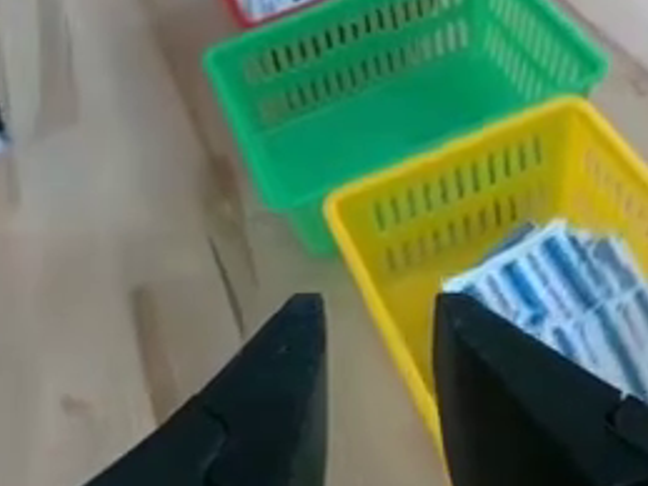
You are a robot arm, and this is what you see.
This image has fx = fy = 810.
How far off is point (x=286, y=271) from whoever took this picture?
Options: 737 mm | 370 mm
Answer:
370 mm
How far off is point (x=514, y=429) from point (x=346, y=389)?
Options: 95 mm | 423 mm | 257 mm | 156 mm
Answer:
257 mm
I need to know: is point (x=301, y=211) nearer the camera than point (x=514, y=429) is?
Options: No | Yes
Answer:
No
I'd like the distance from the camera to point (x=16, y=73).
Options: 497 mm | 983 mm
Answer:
497 mm
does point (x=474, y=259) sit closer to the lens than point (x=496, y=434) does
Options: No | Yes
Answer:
No
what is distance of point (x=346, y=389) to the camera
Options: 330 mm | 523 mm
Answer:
330 mm
